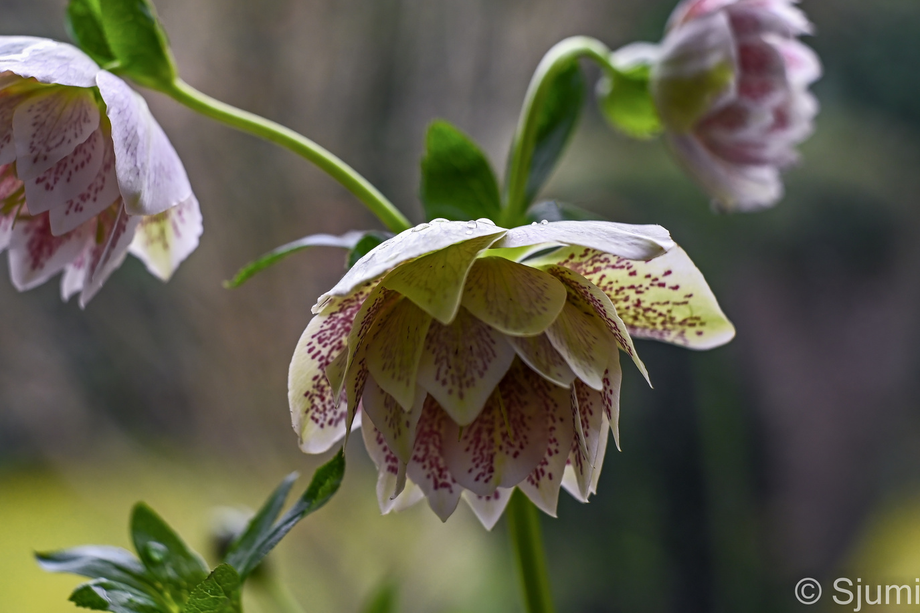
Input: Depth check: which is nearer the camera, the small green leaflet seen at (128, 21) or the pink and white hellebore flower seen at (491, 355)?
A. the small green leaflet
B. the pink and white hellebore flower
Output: B. the pink and white hellebore flower
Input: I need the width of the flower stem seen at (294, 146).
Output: 0.003 metres
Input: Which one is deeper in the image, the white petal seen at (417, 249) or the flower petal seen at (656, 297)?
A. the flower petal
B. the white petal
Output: A. the flower petal
